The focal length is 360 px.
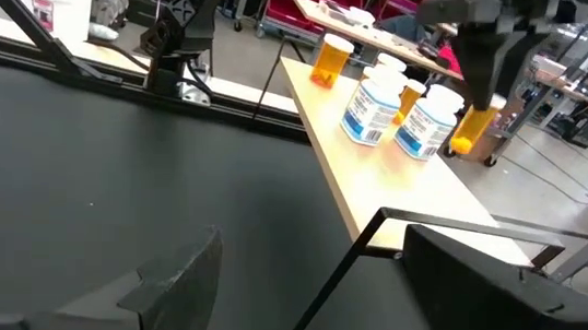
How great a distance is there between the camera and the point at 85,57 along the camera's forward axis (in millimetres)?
596

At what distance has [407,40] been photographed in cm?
298.0

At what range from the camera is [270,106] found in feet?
2.331

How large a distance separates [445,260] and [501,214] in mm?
3223

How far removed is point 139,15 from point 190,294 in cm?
351.6

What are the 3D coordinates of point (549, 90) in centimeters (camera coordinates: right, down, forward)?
(229.7, -67.2, 328.6)

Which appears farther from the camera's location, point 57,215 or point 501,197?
point 501,197

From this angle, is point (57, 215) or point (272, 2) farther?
point (272, 2)

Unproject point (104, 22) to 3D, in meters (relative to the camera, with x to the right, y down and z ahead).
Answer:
(-1.365, -1.025, 2.497)

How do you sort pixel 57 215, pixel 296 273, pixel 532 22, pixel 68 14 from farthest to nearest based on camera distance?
pixel 68 14, pixel 296 273, pixel 57 215, pixel 532 22

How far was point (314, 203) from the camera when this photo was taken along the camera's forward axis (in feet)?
1.793

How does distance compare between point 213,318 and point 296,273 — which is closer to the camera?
point 213,318

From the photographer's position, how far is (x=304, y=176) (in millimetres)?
597

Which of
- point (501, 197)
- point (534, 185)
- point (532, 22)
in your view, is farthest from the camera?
point (534, 185)

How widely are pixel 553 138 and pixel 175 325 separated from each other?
651.2 cm

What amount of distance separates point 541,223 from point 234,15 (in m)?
3.687

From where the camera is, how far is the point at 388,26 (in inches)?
122.73

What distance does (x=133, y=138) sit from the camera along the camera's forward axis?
49.8 cm

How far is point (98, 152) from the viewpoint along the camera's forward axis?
0.446m

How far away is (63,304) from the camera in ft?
0.938

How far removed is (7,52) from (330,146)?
512mm

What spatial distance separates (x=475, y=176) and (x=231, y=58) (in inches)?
98.56

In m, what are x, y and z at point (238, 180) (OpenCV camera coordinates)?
(-0.082, 0.024, 0.518)
